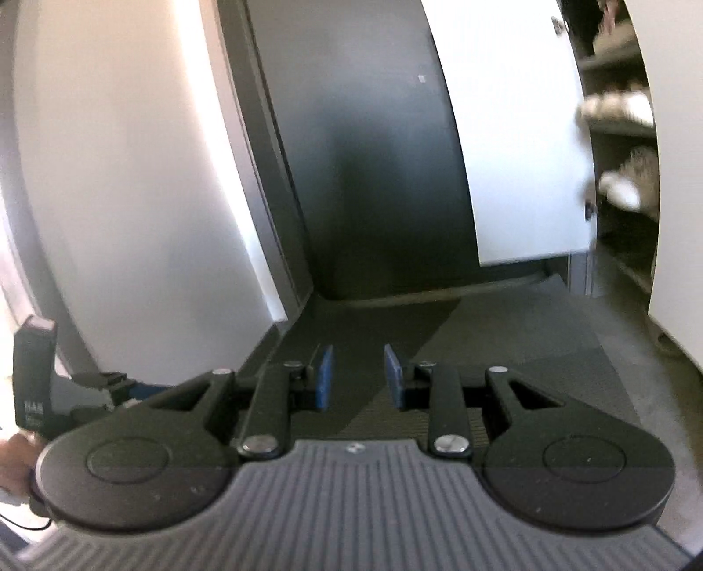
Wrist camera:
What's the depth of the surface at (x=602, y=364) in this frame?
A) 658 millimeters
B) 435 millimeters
A) 658 millimeters
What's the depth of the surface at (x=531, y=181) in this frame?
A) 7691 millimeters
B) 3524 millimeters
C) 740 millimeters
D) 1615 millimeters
C) 740 millimeters
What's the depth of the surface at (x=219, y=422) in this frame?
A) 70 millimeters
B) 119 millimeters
A) 70 millimeters
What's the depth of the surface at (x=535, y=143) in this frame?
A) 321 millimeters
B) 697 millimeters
B) 697 millimeters
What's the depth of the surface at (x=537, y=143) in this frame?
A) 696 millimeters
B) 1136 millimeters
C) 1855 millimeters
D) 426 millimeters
A) 696 millimeters
